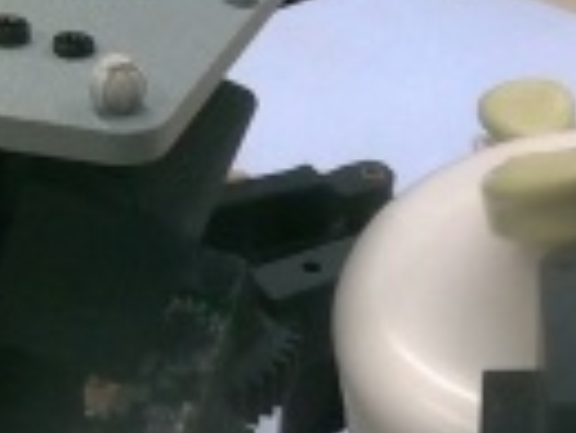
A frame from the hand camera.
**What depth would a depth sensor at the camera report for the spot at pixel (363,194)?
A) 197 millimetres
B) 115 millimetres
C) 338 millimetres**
A)

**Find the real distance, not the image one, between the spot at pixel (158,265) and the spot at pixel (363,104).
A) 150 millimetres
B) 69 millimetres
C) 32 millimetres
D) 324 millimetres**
D)

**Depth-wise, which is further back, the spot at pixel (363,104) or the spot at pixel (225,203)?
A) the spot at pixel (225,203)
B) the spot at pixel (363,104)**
B)

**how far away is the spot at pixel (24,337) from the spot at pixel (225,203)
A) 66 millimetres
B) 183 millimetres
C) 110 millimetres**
A)

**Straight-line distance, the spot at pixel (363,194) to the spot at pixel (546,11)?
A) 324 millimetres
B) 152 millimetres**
A)

